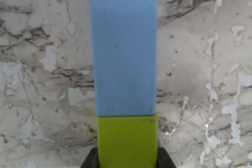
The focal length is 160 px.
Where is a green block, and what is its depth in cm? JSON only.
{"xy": [127, 153], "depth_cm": 7.9}
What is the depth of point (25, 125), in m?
0.10
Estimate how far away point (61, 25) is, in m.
0.08
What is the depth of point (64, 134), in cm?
9.7
